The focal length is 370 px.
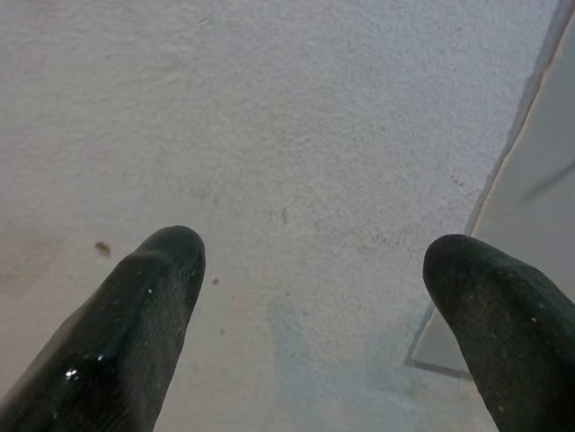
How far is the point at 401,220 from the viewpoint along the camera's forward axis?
7.82 inches

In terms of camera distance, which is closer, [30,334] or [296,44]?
[296,44]

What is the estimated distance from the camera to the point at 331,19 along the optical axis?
0.545 feet

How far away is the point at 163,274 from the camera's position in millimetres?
76

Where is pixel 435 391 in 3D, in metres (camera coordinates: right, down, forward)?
(0.095, 0.114, 0.237)

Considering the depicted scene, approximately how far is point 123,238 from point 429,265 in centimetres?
16.3

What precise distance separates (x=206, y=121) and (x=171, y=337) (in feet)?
0.42

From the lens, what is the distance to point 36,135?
0.18 meters

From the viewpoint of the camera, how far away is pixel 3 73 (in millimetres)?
170

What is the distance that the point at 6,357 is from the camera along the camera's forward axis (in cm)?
22.2

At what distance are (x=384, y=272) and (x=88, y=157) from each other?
171 millimetres

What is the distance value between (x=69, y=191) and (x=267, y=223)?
0.345 ft

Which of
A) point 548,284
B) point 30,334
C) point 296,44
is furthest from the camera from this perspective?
point 30,334

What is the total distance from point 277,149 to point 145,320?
0.436 ft

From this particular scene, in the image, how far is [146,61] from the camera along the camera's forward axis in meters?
0.17

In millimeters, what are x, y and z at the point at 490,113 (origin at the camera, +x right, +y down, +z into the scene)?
(101, -52, 181)

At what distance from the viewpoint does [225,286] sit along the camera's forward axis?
21.0cm

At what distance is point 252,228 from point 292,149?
47 millimetres

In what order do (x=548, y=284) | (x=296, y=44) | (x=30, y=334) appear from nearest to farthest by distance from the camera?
(x=548, y=284), (x=296, y=44), (x=30, y=334)

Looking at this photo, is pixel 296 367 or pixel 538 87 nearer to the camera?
pixel 538 87

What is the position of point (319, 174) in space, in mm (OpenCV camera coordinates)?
(15, -22, 190)

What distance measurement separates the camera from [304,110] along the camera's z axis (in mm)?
179
